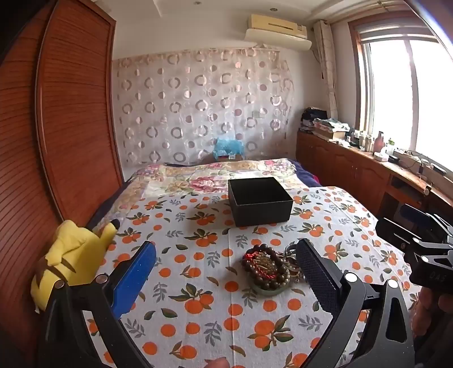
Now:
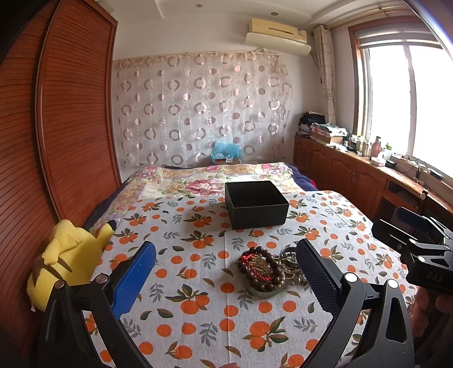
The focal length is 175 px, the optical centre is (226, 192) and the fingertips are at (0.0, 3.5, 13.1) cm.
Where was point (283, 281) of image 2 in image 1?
[288, 279]
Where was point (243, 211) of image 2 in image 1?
[247, 208]
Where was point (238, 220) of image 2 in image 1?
[241, 217]
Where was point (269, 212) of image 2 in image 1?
[273, 209]
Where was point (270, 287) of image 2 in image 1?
[274, 285]
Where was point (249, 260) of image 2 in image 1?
[253, 258]
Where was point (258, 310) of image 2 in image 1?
[262, 309]
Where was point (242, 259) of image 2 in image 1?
[246, 257]
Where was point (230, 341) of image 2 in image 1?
[234, 340]
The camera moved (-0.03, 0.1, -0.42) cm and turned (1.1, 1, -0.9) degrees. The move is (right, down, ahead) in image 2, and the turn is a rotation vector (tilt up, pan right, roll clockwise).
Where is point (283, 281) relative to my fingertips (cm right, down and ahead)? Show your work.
In image 1: (288, 279)
Lens distortion: too large to triangulate
Depth by eye ≈ 24.0 cm
Right of the camera ≈ 9.1 cm
Down from the camera ≈ 14.1 cm
From the fingertips = (right, down, depth) - fingertips = (9.1, 14.1, 24.0) - (0.0, 3.5, 13.1) = (9.1, 10.6, 10.9) cm
If I closed now, would that point be between the fingertips? no
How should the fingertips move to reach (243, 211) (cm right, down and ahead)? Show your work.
In image 1: (247, 208)
Lens distortion: small
With the camera's turn undone = (247, 208) rotated by (-1.1, -1, 0.9) degrees = (244, 212)
Shift in x = 244 - 243 = 1 px, too small to triangulate
Depth by eye ≈ 35.5 cm
Right of the camera ≈ 3.6 cm
Down from the camera ≈ 3.8 cm
From the fingertips = (right, down, depth) - fingertips = (3.6, 3.8, 35.5) - (0.0, 3.5, 13.1) = (3.6, 0.3, 22.4) cm
If I closed now, would that point be between the fingertips? no
